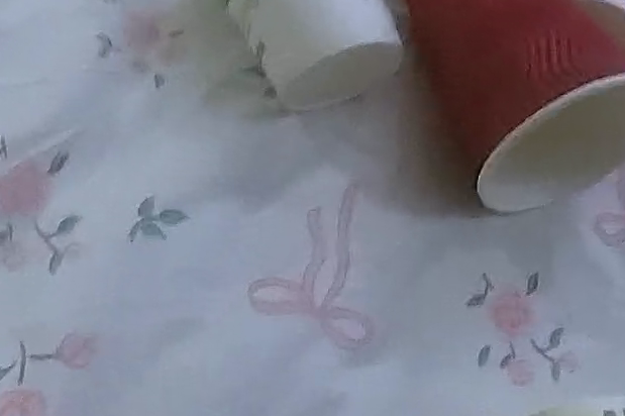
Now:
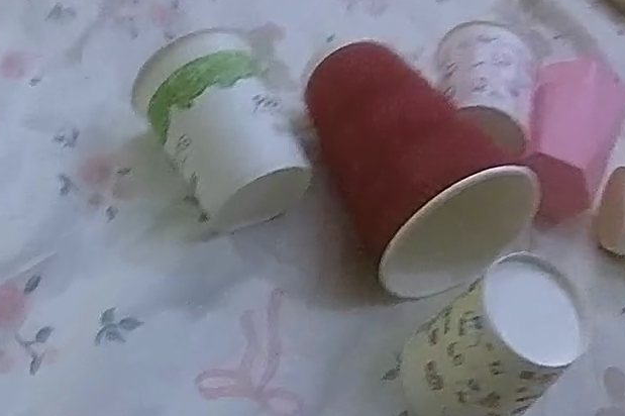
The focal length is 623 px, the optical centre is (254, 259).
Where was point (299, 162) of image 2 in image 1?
[388, 36]
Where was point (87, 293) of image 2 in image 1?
[123, 177]
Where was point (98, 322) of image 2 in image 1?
[134, 213]
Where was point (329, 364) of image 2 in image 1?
[406, 281]
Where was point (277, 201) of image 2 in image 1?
[358, 80]
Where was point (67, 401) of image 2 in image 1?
[90, 309]
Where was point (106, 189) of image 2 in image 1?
[154, 53]
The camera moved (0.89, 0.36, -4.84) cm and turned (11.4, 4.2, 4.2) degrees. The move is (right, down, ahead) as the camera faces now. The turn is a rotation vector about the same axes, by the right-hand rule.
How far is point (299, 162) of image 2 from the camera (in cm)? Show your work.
Match in image 1: (388, 36)
Lens distortion: too large to triangulate
Depth ≈ 27.9 cm
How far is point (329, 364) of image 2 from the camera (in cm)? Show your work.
Match in image 1: (406, 281)
Lens distortion: small
Without the rotation = (406, 281) rotated by (-11.4, -4.2, -4.2) degrees = (367, 396)
Shift in x = 367 − 329 = 38 px
Pixels from centre = 367 − 254 = 113 px
Depth = (focal length × move right − pixels from centre × move ahead) / shift = (623 × 0.89 − 113 × (-4.84)) / 38 = (554.47 − (-546.92)) / 38 = 1101.39 / 38 = 29.0 cm
